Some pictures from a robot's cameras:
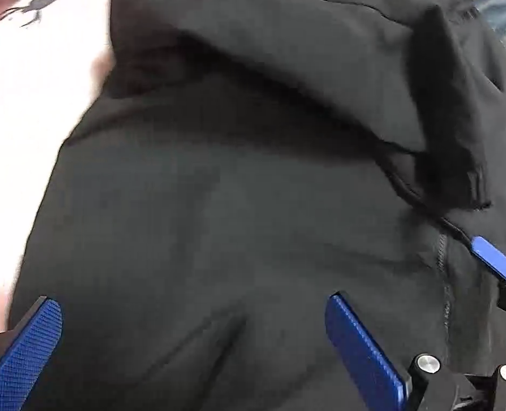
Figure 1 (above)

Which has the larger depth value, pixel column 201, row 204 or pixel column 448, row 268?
Pixel column 448, row 268 is the more distant one.
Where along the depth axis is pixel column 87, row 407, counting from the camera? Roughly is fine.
About 143 millimetres.
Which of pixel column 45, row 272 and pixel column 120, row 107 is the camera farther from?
Pixel column 120, row 107, it's more distant.
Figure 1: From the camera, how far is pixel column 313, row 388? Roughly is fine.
Estimated at 180 millimetres.
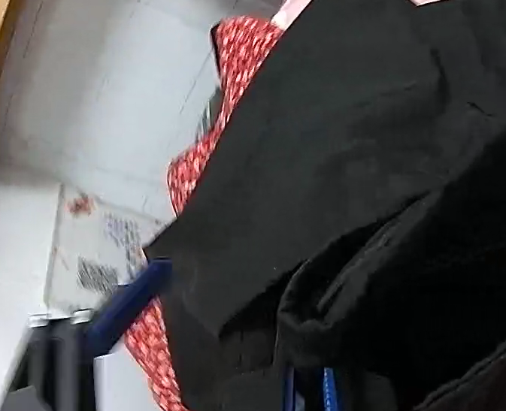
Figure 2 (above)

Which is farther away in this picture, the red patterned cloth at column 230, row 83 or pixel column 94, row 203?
Pixel column 94, row 203 is more distant.
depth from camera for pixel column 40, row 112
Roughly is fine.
Pixel column 40, row 112 sits about 1410 millimetres away.
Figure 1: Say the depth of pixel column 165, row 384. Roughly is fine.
It's roughly 158 millimetres from the lens.
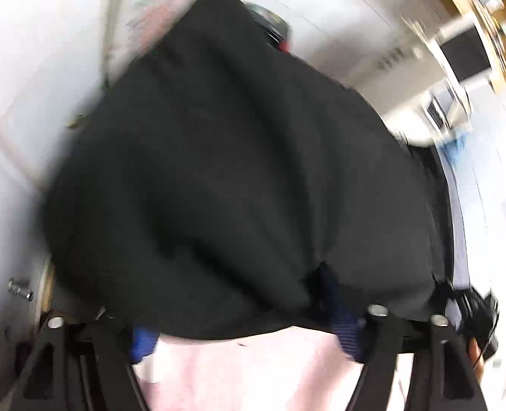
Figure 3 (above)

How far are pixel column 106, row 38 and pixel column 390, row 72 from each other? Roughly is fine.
It comes to 946 millimetres.
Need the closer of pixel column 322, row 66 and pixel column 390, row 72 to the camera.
Should be pixel column 390, row 72.
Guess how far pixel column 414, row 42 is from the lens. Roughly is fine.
Maybe 545 millimetres.
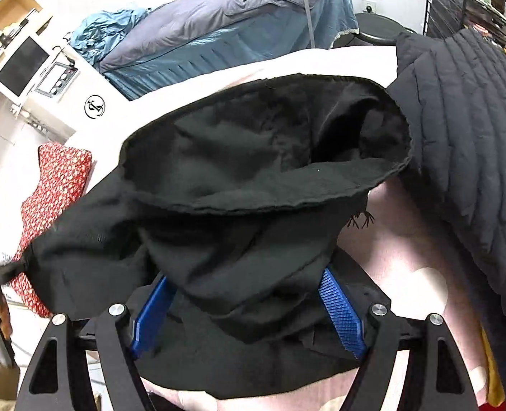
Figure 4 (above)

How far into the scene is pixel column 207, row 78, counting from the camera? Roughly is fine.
465 millimetres or so.
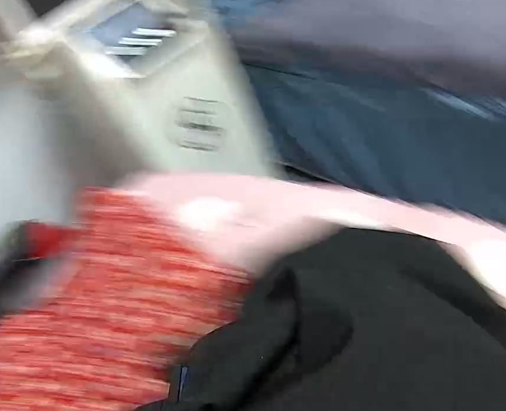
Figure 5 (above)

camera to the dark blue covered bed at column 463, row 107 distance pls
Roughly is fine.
765 millimetres, roughly.
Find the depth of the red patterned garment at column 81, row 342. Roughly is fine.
288 millimetres, roughly.
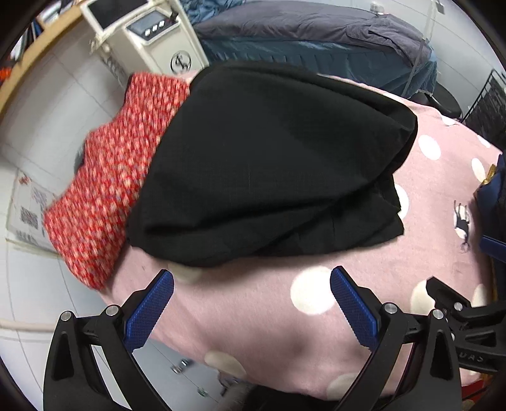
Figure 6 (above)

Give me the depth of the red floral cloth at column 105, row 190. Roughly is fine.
278 millimetres.
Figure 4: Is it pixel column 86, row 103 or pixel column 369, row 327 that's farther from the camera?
Pixel column 86, row 103.
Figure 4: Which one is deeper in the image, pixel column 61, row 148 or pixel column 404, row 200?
Pixel column 61, row 148 is further away.
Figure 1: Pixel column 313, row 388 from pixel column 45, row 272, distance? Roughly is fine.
Best guess: 175 millimetres.
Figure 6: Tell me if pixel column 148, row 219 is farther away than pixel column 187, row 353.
No
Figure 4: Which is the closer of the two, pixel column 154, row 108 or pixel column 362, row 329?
Pixel column 362, row 329 is closest.
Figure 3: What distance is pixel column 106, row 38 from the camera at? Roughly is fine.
The depth is 322 millimetres.
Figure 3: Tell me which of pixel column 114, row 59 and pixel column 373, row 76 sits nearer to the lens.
Pixel column 114, row 59 sits closer.
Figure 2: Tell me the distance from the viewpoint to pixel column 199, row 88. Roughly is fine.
It's 1517 millimetres away.
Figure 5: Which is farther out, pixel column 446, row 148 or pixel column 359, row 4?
The farther one is pixel column 359, row 4.
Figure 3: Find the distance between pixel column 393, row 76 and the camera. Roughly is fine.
Maybe 669 millimetres.
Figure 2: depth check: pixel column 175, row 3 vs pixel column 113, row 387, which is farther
Pixel column 175, row 3, by depth.
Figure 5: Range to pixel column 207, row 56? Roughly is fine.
Its depth is about 886 millimetres.
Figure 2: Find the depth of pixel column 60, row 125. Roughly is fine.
1446 millimetres.
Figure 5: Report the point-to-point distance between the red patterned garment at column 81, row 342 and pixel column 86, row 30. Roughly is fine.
739 millimetres or so.
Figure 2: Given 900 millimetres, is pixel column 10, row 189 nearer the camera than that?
No
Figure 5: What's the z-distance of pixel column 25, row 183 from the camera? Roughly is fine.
I'd say 1070 millimetres.
